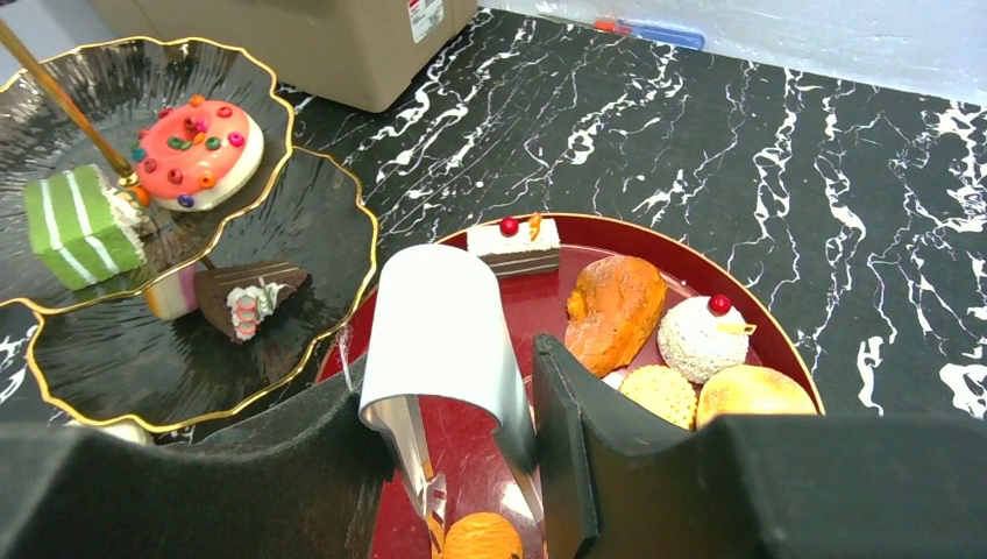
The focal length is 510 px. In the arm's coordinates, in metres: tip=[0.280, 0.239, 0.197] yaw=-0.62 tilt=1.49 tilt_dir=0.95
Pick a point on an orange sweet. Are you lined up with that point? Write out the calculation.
Orange sweet: at (481, 538)
Where the gripper would land, going straight down: (467, 344)
Gap right in the image ≈ -0.017 m (as if seen from straight overhead; perspective puts the point's pixel right of the landing spot)
Gap up in the image ≈ -0.026 m
Image right, in the arm's axes = (cos(yaw), sin(yaw)) = (cos(-0.62), sin(-0.62)) = (0.814, -0.581)
Image up, in the arm's axes = (-sin(yaw), cos(yaw)) = (0.581, 0.814)
Move = gap right × image right + gap up × image up = -0.017 × (0.814, -0.581) + (-0.026) × (0.581, 0.814) = (-0.029, -0.011) m
Target = tip + move = (0.280, 0.239) + (-0.029, -0.011) = (0.251, 0.228) m
Length of the move = √((-0.029)² + (-0.011)²) = 0.031 m
Lined up (within 0.02 m)? 0.031 ≥ 0.02, so no
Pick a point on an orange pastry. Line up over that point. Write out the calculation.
Orange pastry: at (615, 303)
Where the gripper would land, going straight down: (467, 344)
Gap right in the image ≈ 0.073 m
Gap up in the image ≈ 0.109 m
Image right, in the arm's axes = (cos(yaw), sin(yaw)) = (cos(-0.62), sin(-0.62)) = (0.814, -0.581)
Image up, in the arm's axes = (-sin(yaw), cos(yaw)) = (0.581, 0.814)
Move = gap right × image right + gap up × image up = 0.073 × (0.814, -0.581) + 0.109 × (0.581, 0.814) = (0.123, 0.046) m
Target = tip + move = (0.280, 0.239) + (0.123, 0.046) = (0.403, 0.285) m
Length of the move = √(0.123² + 0.046²) = 0.131 m
Already lined up (within 0.02 m)? 0.131 ≥ 0.02, so no
